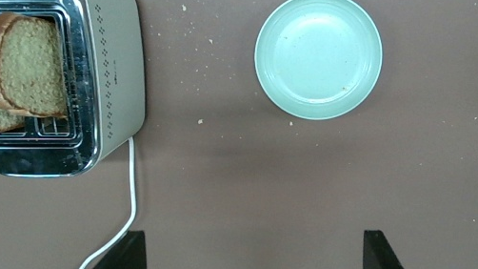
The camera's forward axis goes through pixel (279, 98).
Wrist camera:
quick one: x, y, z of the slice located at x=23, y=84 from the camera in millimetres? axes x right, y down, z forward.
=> -270, -15, 385
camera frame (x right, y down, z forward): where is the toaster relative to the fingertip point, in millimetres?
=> -205, -163, 260
